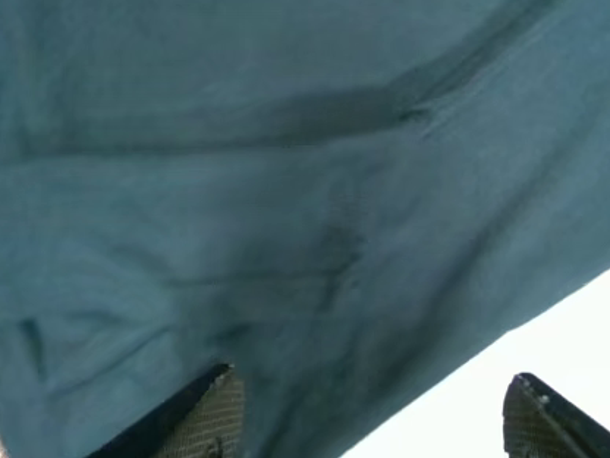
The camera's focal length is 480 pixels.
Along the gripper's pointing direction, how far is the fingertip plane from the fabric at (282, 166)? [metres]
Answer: Looks like 0.121 metres.
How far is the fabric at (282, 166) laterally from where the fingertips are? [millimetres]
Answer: 40 millimetres left.
